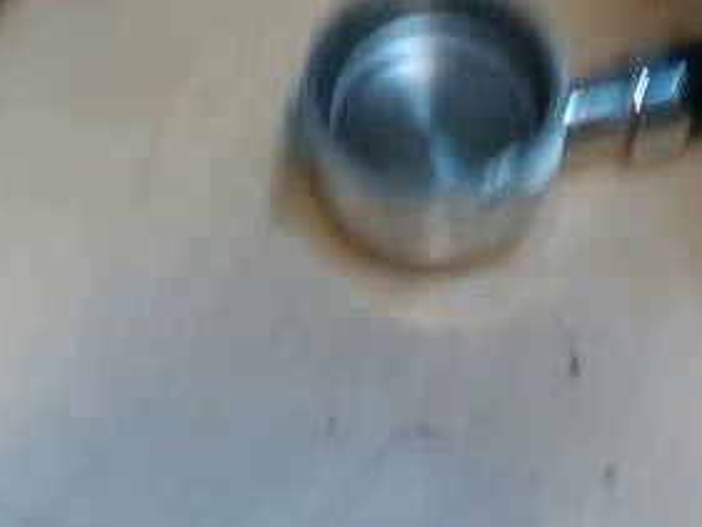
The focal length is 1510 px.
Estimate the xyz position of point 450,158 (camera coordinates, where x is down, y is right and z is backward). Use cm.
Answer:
(-2.3, 2.2, -33.7)

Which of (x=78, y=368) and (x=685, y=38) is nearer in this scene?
(x=78, y=368)

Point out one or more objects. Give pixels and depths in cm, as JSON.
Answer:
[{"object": "holder", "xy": [433, 136], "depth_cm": 34.0}, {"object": "worktop", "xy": [96, 423], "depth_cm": 32.1}]

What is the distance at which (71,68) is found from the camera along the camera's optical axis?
14.05 inches

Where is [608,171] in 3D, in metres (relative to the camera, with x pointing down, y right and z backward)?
(-0.021, 0.059, -0.352)

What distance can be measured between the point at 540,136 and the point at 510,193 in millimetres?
14

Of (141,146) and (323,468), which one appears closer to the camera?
(323,468)

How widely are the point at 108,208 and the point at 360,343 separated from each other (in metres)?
0.07

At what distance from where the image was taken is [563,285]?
1.114 ft

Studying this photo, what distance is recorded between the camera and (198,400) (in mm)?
325

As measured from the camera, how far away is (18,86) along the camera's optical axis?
1.163 feet

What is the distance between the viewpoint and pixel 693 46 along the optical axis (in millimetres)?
357

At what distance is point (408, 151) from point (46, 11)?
3.83 inches

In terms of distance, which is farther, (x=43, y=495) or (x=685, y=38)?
(x=685, y=38)

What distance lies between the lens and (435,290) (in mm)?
338

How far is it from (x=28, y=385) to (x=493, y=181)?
0.11 meters

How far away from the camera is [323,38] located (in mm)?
329

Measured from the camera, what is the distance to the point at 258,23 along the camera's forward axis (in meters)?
0.36
